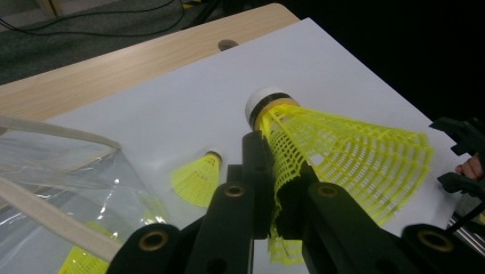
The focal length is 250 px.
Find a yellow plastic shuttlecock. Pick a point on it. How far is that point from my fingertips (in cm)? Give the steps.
Where the fingertips would meet: pixel (265, 151), depth ~ 11.2 cm
Yellow plastic shuttlecock: pixel (195, 179), depth ~ 33.0 cm
Ahead = object depth - fingertip depth = 33.0 - 11.2 = 21.8 cm
Right of the fingertips ~ -7.3 cm
Down from the fingertips ~ 5.1 cm
Total distance = sqrt(ahead**2 + right**2 + down**2) = sqrt(21.8**2 + (-7.3)**2 + 5.1**2) = 23.5 cm
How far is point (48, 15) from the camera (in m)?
1.263
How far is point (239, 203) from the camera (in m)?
0.067
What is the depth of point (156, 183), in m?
0.325
